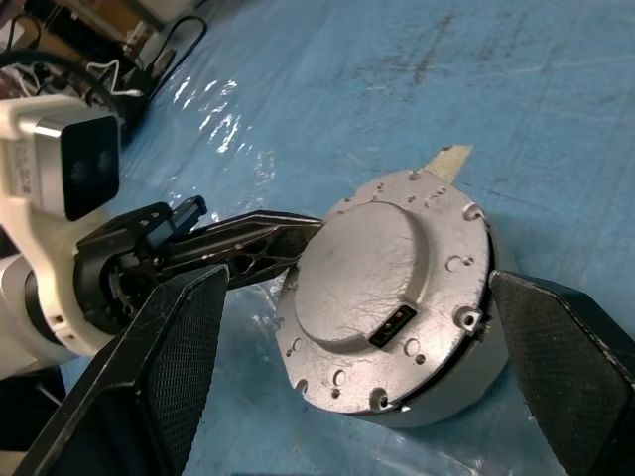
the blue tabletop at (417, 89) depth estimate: 23.9 centimetres
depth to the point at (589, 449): 6.3 centimetres
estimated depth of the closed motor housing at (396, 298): 12.1 centimetres
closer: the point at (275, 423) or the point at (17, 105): the point at (17, 105)
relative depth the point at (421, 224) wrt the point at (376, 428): -2.1 centimetres
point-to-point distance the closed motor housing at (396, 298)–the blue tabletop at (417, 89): 16.5 centimetres
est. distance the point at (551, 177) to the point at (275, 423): 16.8 centimetres
